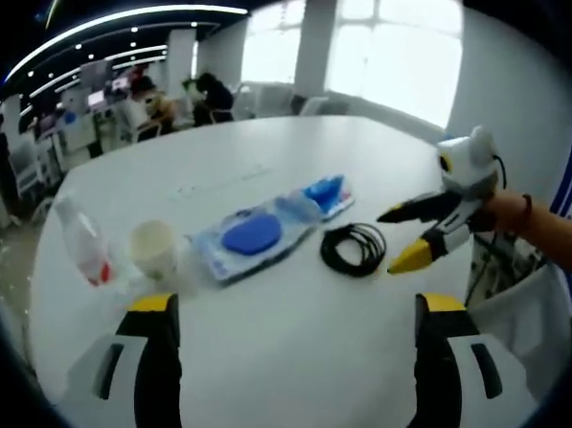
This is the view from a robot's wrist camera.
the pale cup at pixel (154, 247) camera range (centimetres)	20.8
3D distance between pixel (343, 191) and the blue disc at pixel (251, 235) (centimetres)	26.8
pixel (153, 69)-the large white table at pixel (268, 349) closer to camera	large white table at pixel (268, 349)
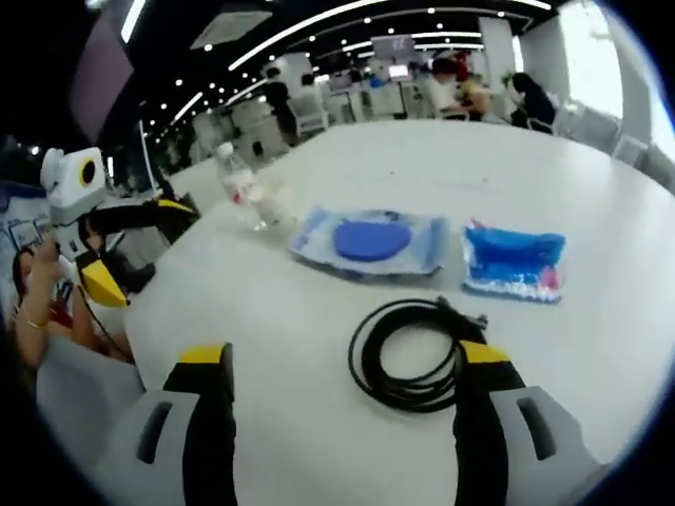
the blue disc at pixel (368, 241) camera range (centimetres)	29.1
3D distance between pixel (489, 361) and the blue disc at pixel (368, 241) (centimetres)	22.6
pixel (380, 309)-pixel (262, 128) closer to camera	pixel (380, 309)
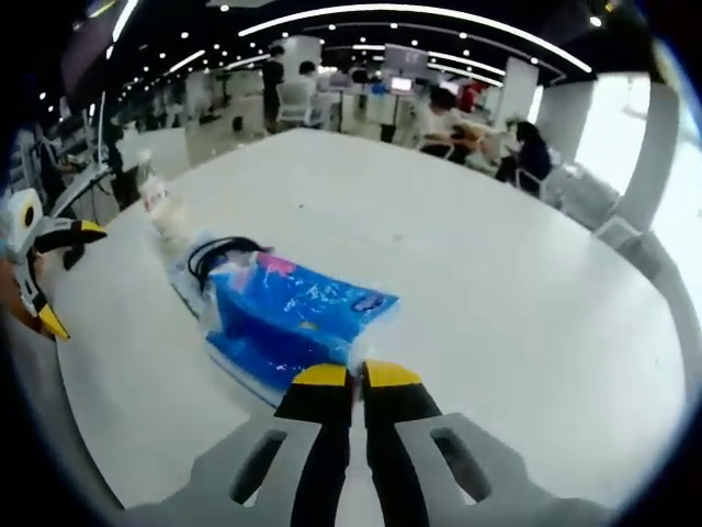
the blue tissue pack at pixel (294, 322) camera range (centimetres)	12.8
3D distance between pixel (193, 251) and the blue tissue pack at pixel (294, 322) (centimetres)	26.8
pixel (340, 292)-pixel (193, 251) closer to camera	pixel (340, 292)
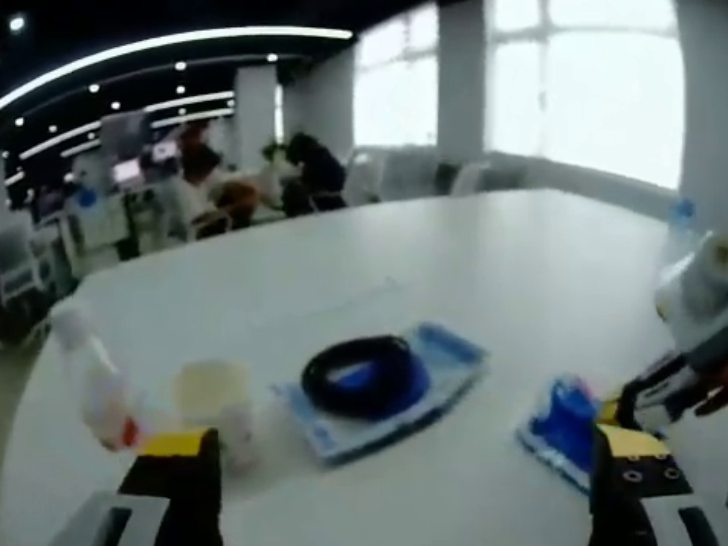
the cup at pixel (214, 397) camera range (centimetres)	21.4
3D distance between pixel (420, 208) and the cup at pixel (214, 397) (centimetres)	99.4
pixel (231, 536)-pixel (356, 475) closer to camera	pixel (231, 536)
